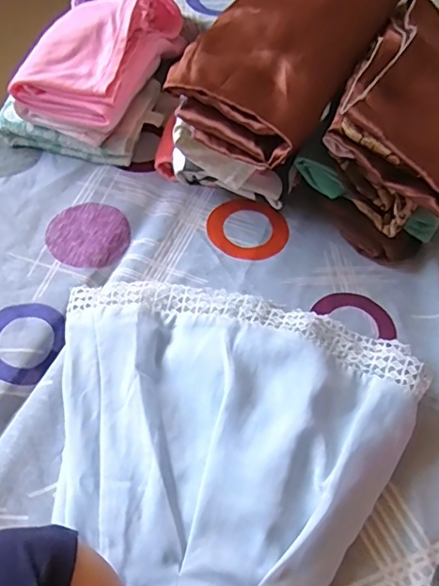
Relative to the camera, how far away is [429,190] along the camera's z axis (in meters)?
0.50

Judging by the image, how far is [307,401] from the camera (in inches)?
18.01

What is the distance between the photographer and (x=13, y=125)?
659 mm

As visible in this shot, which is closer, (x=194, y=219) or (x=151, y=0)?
(x=194, y=219)

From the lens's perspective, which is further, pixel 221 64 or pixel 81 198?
pixel 81 198

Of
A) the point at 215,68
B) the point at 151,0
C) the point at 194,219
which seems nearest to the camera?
the point at 215,68

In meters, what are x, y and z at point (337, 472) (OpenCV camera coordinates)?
(0.100, 0.153, 0.433)

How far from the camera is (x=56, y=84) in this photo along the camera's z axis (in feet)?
1.95

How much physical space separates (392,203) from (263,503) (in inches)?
13.05

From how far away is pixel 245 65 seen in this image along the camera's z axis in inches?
19.95

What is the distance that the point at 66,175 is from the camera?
0.66m

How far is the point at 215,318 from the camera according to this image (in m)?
0.52

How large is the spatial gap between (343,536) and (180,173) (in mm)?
415

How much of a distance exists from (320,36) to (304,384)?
0.33m

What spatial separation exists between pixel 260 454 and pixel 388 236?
10.90 inches

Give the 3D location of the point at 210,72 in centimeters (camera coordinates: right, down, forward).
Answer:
(-0.9, -20.8, 51.2)

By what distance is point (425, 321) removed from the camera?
0.57 metres

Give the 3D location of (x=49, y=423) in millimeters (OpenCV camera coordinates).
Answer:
(-160, 123, 487)

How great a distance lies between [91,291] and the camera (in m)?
0.55

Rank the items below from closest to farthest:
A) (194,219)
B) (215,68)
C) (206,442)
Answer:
(206,442), (215,68), (194,219)

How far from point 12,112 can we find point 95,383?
37.0 centimetres

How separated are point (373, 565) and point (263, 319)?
244 mm

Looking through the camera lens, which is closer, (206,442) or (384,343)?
(206,442)
